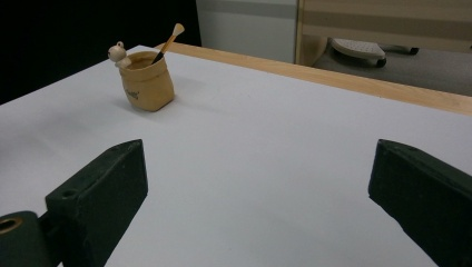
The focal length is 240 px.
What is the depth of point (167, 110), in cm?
40.2
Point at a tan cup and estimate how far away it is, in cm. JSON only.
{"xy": [148, 86], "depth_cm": 37.6}
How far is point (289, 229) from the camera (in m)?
0.226
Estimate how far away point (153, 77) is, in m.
0.373
